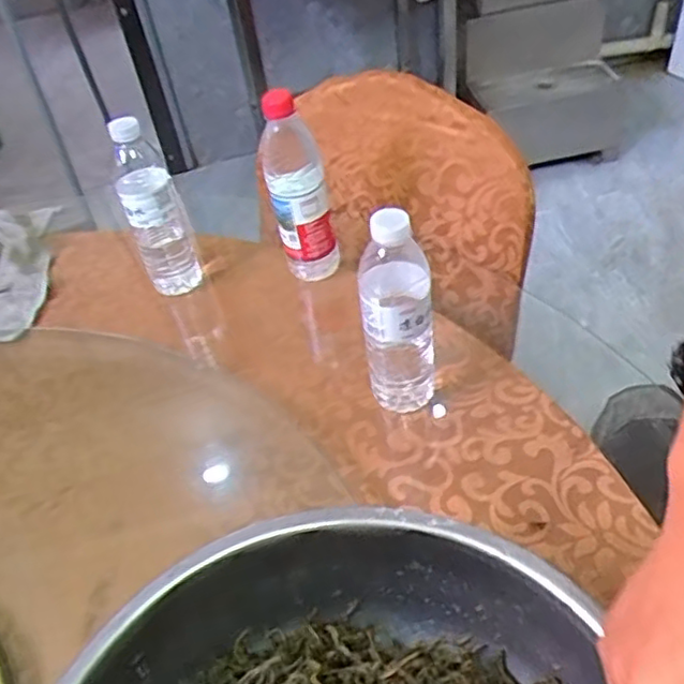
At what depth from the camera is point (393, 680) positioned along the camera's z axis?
0.413m

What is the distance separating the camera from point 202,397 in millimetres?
714

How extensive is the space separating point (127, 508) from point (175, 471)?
5.4cm

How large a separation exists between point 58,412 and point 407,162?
0.493 m

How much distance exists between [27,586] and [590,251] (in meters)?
1.667

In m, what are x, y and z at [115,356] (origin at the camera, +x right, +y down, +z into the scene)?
(-0.253, 0.016, 0.766)

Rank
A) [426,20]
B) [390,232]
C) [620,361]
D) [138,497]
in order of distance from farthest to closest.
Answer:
[426,20], [620,361], [138,497], [390,232]

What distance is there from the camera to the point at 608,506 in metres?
0.586

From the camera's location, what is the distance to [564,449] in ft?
2.073

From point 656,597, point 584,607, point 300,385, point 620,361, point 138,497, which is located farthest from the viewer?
point 620,361

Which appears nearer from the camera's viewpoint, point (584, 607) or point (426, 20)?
point (584, 607)

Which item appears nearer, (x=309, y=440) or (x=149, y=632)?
(x=149, y=632)

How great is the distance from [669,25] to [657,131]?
0.553 metres

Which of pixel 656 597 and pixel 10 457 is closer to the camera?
pixel 656 597

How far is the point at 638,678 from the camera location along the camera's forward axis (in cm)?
27.4

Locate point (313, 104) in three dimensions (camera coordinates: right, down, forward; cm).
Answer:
(-3.5, -29.2, 84.4)

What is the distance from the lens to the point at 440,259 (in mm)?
865

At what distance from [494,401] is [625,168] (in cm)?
163.6

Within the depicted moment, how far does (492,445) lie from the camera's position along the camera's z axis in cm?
64.6

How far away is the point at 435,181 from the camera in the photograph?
0.820 metres

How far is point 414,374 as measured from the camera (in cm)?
66.2

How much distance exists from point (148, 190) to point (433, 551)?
1.742 ft

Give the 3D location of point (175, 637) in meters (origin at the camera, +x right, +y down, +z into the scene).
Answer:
(-0.105, 0.187, 0.434)
